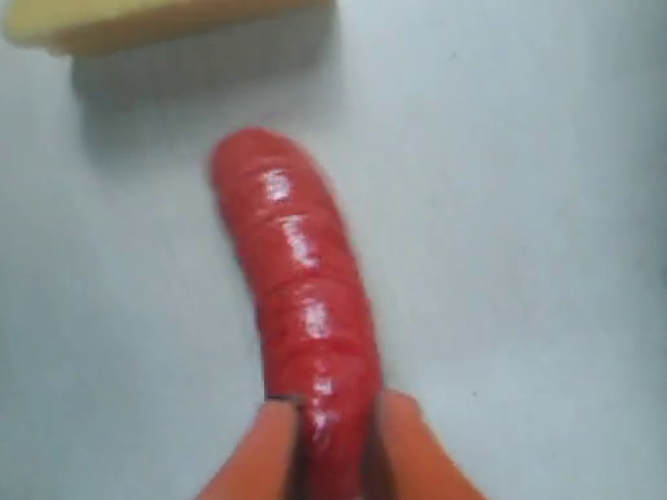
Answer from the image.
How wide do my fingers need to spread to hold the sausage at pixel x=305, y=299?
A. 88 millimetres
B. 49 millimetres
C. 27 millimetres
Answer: C. 27 millimetres
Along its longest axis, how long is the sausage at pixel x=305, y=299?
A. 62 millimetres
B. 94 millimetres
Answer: B. 94 millimetres
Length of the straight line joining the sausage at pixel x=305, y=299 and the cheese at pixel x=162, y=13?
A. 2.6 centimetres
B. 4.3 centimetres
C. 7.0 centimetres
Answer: C. 7.0 centimetres
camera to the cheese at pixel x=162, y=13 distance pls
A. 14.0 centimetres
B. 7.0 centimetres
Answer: A. 14.0 centimetres
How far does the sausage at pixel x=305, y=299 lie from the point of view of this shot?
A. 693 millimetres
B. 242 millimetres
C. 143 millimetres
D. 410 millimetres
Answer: C. 143 millimetres
